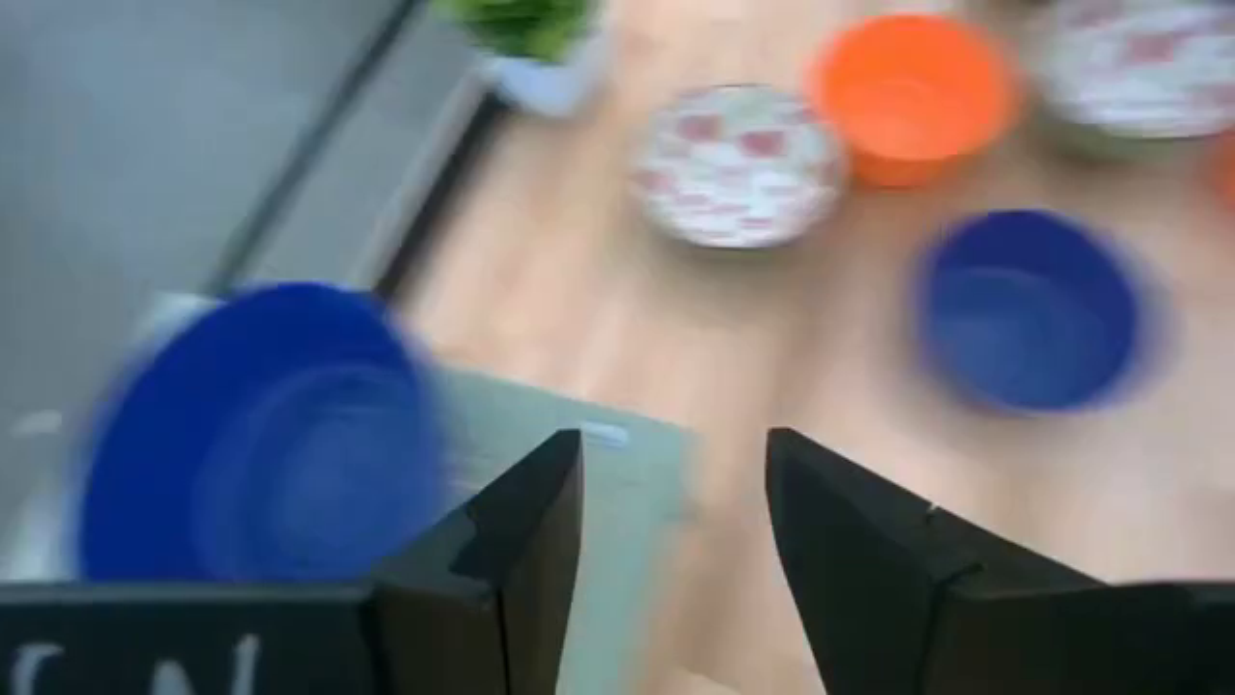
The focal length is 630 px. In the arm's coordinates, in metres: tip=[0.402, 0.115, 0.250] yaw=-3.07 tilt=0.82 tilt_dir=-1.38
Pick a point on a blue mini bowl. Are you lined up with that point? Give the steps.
Blue mini bowl: at (261, 435)
Spot straight below the gripper: (701, 597)
Gap right in the picture ≈ -0.156 m
Gap up in the picture ≈ 0.043 m
Picture right, in the arm's axes = (cos(yaw), sin(yaw)) = (cos(-3.07), sin(-3.07)) = (-0.997, -0.072)
Picture up, in the arm's axes = (-sin(yaw), cos(yaw)) = (0.072, -0.997)
Move = gap right × picture right + gap up × picture up = -0.156 × (-0.997, -0.072) + 0.043 × (0.072, -0.997) = (0.159, -0.032) m
New position = tip + move = (0.402, 0.115) + (0.159, -0.032) = (0.561, 0.083) m
Distance to move = √(0.159² + (-0.032)²) = 0.162 m
Lined up (within 0.02 m)? 0.162 ≥ 0.02, so no
